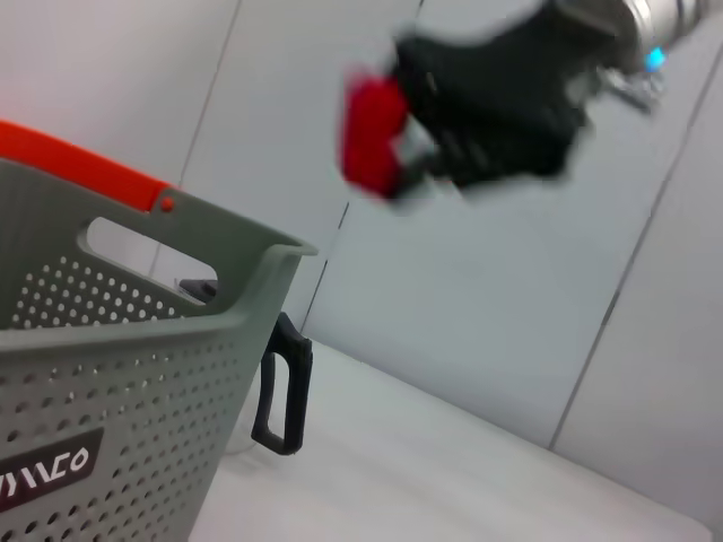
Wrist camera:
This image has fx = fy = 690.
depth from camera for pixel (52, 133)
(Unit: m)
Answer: 0.504 meters
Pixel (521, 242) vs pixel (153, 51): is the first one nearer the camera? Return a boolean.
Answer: false
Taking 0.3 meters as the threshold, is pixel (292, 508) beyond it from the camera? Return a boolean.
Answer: true
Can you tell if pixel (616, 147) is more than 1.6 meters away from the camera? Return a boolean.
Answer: false
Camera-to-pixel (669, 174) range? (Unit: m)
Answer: 0.820 meters
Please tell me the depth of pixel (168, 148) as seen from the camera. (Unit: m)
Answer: 0.622 meters
